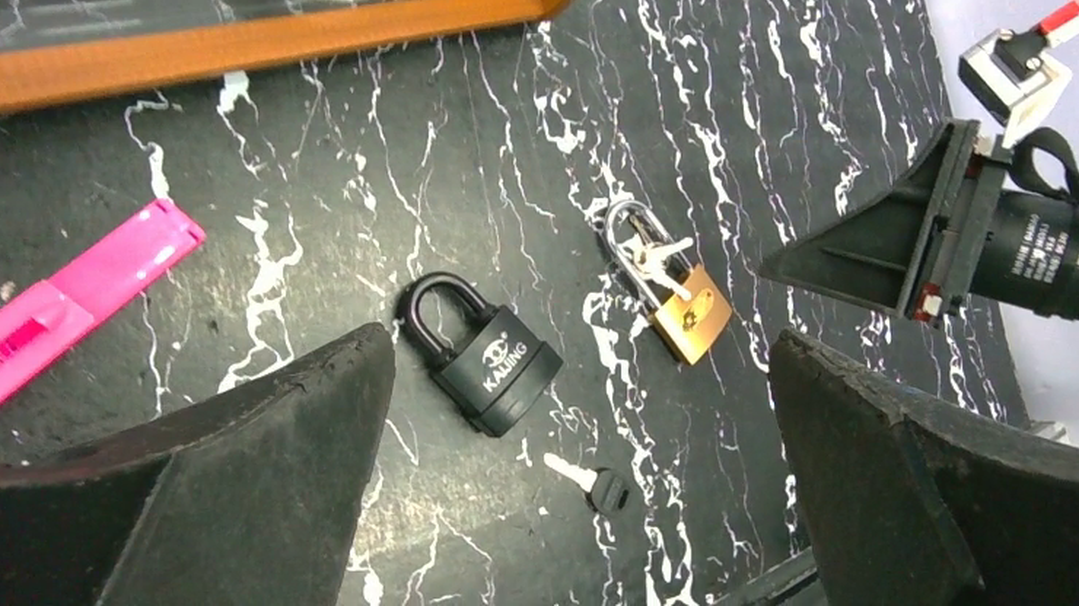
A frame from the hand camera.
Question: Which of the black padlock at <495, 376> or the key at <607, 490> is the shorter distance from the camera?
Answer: The black padlock.

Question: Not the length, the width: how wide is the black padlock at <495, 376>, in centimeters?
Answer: 5.3 centimeters.

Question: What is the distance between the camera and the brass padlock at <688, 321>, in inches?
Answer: 16.6 inches.

